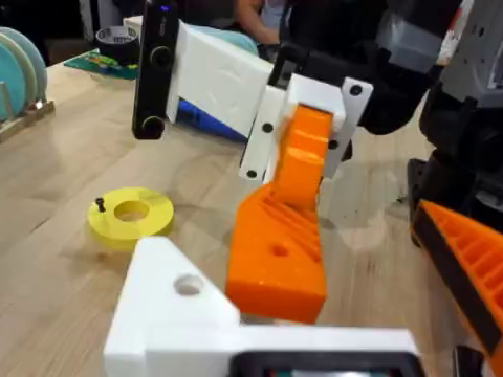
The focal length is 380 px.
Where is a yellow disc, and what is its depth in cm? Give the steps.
Position in the image: (136, 218)
Endpoints: (93, 233), (168, 199)
Size in pixels = sqrt((168 - 93)^2 + (233 - 199)^2) = 82 px
Physical size ≈ 8.8 cm
Distance = focal length * physical size / size in pixels = 380 * 8.8 / 82 = 40.8 cm
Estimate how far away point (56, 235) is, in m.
0.39
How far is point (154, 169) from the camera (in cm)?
51.0
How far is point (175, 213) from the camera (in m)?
0.44
